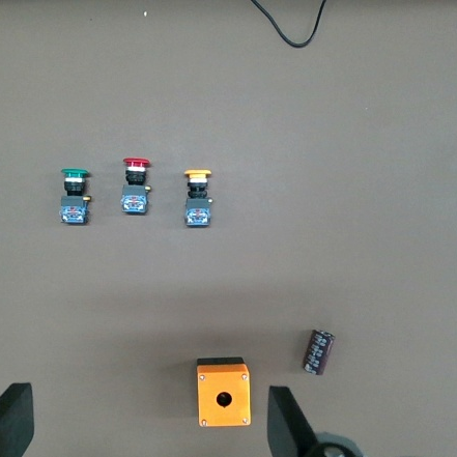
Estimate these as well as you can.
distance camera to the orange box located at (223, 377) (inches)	21.9
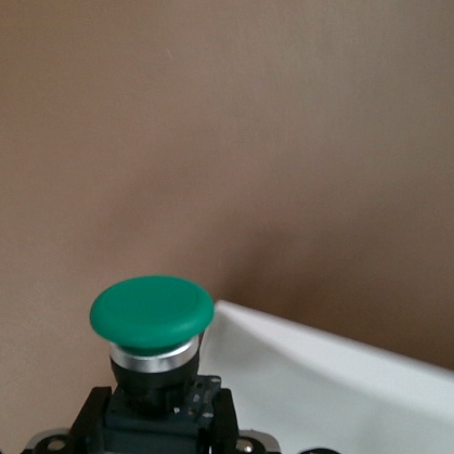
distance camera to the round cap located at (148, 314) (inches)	4.9
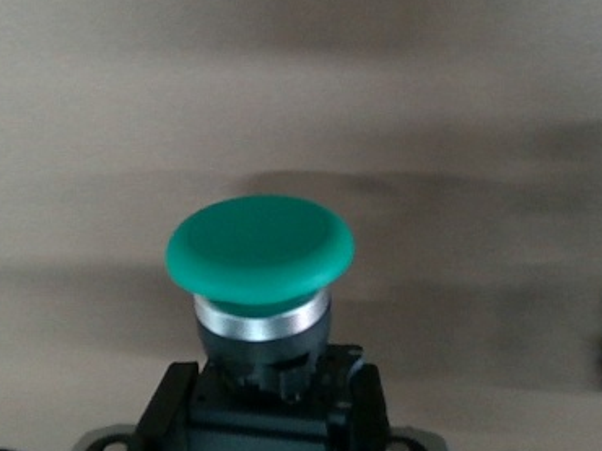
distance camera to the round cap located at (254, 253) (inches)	5.0
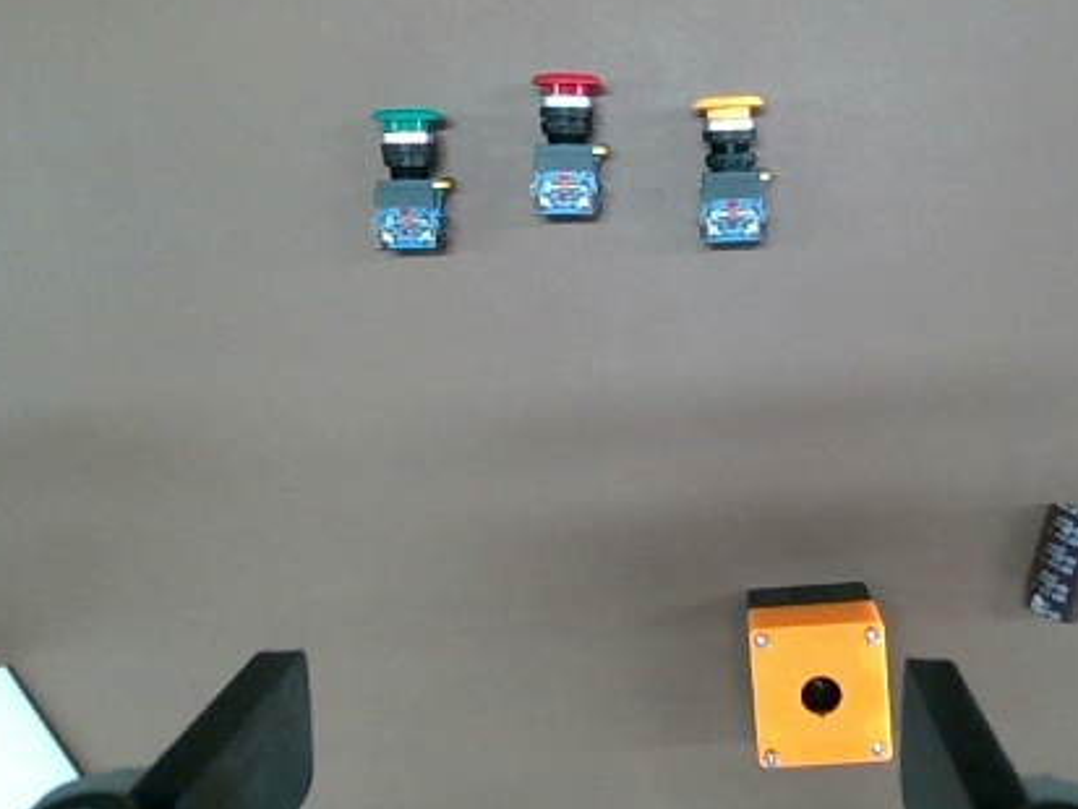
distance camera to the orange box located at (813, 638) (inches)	21.1
